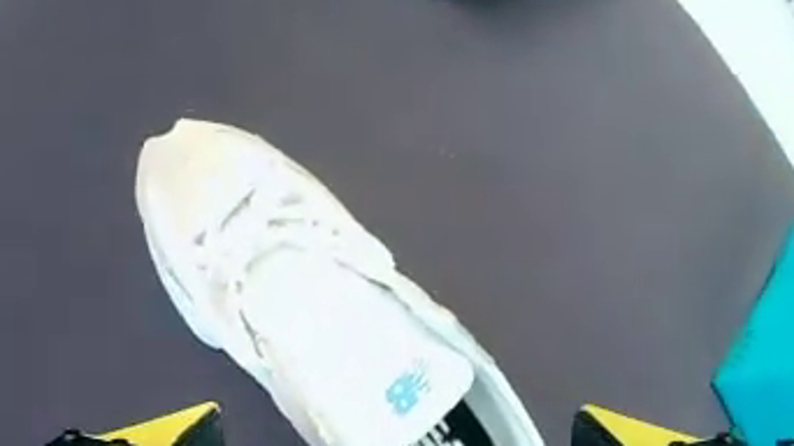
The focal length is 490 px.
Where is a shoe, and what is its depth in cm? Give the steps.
Location: (277, 279)
Endpoints: (281, 409), (410, 282)
Span in pixels = √((410 - 281)² + (409 - 282)²) = 181 px
Physical span ≈ 7.5 cm
Depth = focal length · physical span / span in pixels = 490 · 7.5 / 181 = 20.3 cm
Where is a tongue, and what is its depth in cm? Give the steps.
Location: (379, 379)
Endpoints: (248, 275), (431, 430)
Span in pixels = √((431 - 248)² + (430 - 275)²) = 240 px
Physical span ≈ 9.7 cm
Depth = focal length · physical span / span in pixels = 490 · 9.7 / 240 = 19.8 cm
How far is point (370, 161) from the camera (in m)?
0.32
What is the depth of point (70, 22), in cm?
29.1
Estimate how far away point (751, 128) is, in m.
0.46
